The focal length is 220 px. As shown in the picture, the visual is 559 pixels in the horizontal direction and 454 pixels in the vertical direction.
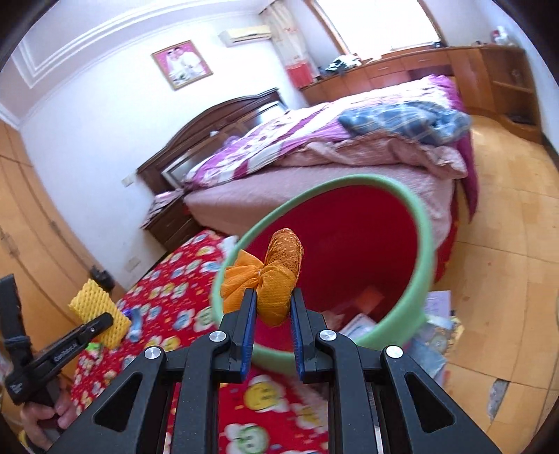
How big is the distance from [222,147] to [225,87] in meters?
0.878

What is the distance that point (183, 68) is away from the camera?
1769 mm

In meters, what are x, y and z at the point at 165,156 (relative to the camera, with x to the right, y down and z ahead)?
(-1.104, -0.835, 1.876)

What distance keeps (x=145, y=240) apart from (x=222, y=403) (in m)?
2.168

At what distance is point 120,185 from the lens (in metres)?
1.671

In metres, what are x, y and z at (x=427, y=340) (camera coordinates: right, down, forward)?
(0.262, 0.175, 0.270)

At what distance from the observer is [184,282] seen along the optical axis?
353 millimetres

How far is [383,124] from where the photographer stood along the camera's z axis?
0.442 m

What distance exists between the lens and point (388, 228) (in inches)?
9.82

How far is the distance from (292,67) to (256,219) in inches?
117.53

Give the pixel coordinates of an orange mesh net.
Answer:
(277, 276)

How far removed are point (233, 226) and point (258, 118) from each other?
183.3cm

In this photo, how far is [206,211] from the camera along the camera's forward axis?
1441mm

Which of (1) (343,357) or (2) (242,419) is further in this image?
(2) (242,419)

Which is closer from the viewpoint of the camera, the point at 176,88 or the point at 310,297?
the point at 310,297

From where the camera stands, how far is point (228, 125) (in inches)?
86.20

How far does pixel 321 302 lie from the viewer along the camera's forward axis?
388 mm

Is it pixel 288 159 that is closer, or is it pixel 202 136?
pixel 288 159
